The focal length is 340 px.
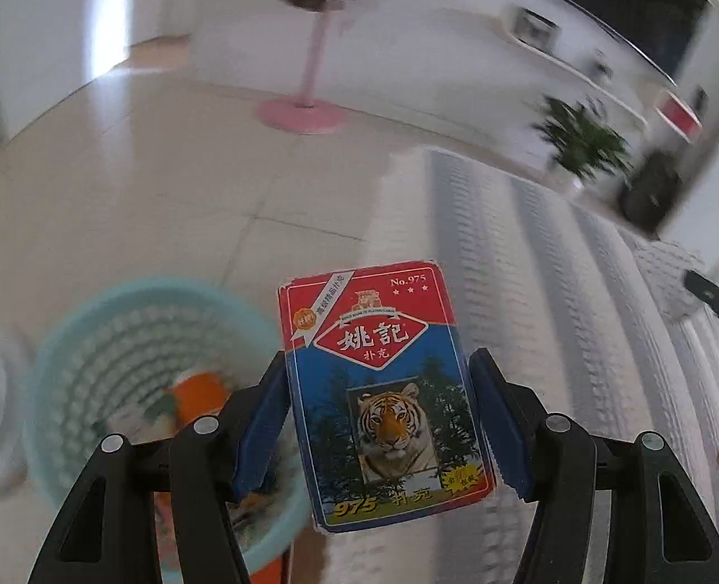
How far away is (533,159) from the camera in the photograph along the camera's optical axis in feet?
5.114

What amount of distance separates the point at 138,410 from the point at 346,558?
27.7 cm

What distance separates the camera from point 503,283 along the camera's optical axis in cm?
29.3

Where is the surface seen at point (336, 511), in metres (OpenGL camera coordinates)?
(-0.008, -0.063, -0.084)

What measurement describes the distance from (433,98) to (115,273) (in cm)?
146.0

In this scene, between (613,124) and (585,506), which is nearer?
(585,506)

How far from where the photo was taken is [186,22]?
1988mm

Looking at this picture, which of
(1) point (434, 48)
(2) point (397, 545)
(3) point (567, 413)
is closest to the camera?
(2) point (397, 545)

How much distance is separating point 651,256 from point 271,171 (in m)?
1.026

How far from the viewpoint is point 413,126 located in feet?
4.988

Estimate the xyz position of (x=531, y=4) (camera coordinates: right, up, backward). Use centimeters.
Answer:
(73.2, 125.4, -96.1)

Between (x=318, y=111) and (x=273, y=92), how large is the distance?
1.082ft

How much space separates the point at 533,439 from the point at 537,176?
181.6cm

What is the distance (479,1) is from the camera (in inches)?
39.65

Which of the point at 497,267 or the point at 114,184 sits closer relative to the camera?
the point at 497,267

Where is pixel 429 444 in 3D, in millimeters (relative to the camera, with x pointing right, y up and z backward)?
(20, -45, -93)

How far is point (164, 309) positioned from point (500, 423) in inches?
12.82

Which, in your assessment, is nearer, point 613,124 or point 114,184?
point 114,184

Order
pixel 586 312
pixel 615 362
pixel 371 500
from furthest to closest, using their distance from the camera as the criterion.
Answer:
1. pixel 586 312
2. pixel 615 362
3. pixel 371 500

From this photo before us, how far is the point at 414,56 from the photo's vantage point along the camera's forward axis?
4.118ft

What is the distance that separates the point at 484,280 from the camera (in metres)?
0.290

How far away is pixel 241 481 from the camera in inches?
2.65

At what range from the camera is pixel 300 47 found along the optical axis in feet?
4.081
